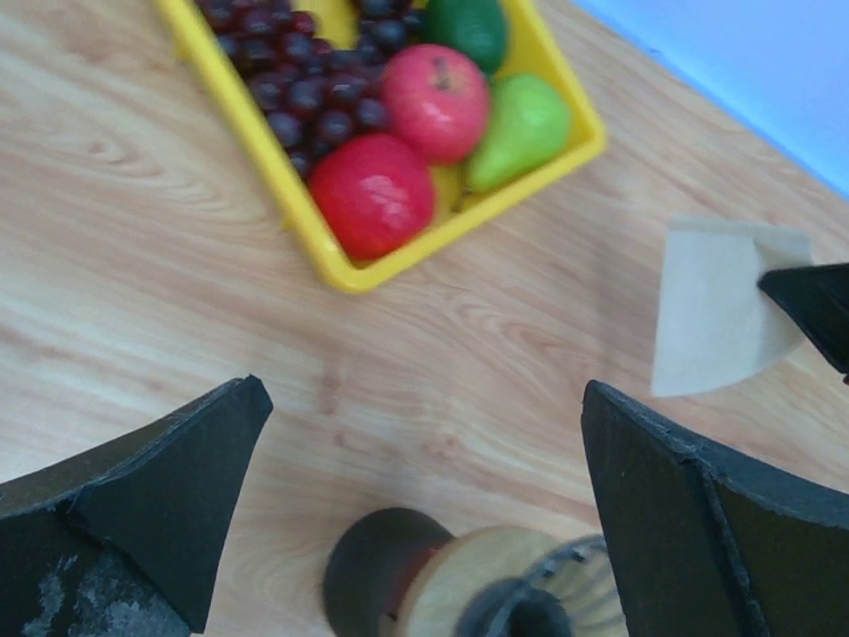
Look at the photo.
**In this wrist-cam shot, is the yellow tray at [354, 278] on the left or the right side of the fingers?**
left

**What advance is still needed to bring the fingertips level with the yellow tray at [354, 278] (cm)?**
14.3 centimeters

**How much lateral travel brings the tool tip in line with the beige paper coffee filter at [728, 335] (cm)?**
right by 19.8 centimeters

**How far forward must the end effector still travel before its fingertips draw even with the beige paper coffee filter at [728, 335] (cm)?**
14.5 centimeters

